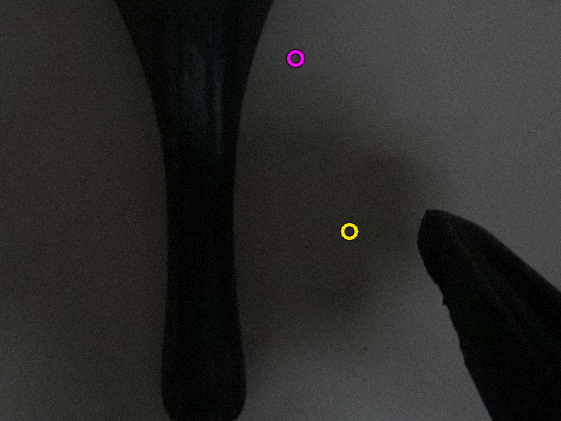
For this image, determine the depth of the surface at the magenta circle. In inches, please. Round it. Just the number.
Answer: 6
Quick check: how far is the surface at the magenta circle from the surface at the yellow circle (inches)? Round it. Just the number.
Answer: 2
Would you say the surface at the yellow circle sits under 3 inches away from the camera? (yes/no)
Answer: No.
